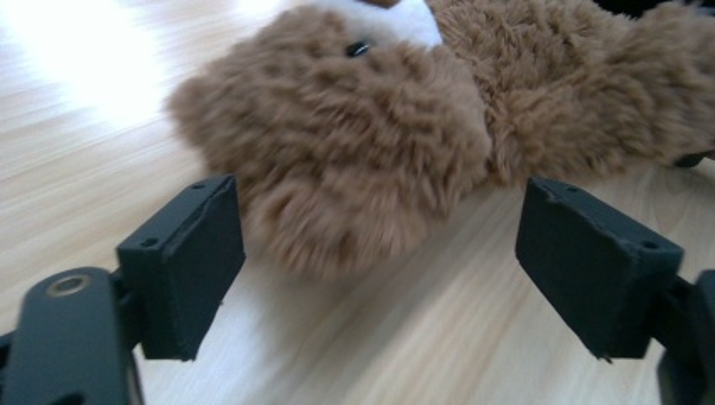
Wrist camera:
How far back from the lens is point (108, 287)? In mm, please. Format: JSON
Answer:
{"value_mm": 67}
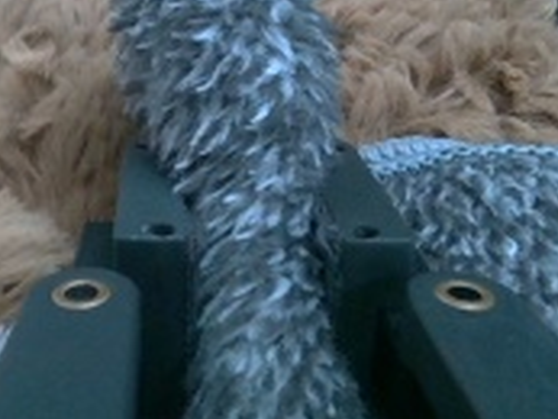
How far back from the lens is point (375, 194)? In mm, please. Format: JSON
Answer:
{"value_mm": 94}
